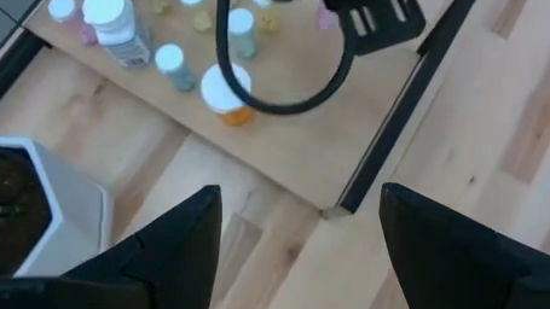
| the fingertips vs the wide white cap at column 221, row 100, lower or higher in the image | lower |
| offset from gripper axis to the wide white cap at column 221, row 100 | 1.9 in left, then 1.4 in down |
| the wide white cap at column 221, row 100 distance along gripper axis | 9.4 in |
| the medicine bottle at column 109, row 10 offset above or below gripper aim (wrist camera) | 1.6 in up |
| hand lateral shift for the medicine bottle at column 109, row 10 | 6.0 in left |
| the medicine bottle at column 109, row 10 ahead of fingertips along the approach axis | 10.8 in |
